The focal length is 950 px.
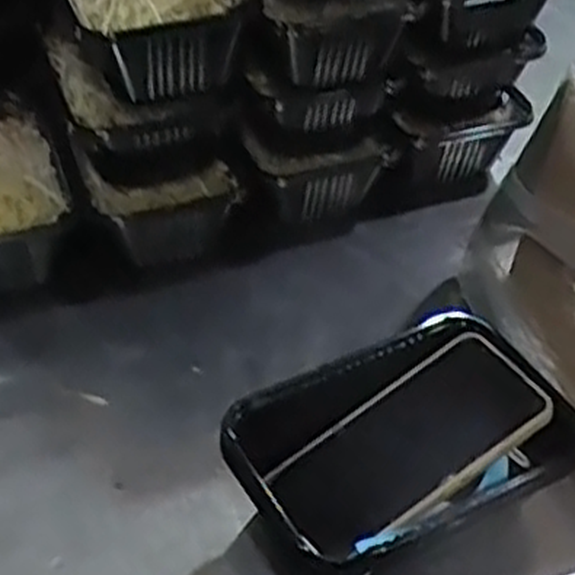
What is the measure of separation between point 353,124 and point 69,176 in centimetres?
21.0

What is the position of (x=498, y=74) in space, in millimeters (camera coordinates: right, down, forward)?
(160, -161, 735)

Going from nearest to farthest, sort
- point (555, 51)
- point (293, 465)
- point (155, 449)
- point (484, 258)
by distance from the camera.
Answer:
point (293, 465), point (155, 449), point (484, 258), point (555, 51)

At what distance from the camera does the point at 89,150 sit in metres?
0.676

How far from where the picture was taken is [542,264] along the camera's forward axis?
0.575 meters

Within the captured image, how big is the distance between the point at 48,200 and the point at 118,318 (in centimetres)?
10.1

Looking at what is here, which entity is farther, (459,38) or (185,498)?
(459,38)

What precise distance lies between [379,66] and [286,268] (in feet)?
0.530

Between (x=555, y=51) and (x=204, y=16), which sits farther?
(x=555, y=51)

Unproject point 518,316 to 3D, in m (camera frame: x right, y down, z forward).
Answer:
(0.148, 0.019, 0.610)

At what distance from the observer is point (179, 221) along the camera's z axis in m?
0.689

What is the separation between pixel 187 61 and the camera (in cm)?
61.7

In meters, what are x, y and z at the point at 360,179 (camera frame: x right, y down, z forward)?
(0.056, -0.082, 0.734)

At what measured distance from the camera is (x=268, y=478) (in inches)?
21.18

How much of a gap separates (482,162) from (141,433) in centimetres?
36.2

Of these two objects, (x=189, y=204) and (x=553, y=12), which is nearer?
(x=189, y=204)

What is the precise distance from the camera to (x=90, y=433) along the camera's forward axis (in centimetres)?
61.8

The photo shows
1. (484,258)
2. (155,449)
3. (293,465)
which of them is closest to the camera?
(293,465)

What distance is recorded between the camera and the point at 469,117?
0.758m

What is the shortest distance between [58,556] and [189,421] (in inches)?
4.93

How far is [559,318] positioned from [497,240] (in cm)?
9.8

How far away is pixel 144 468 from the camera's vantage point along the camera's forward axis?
595 millimetres

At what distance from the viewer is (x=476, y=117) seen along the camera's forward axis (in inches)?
30.00
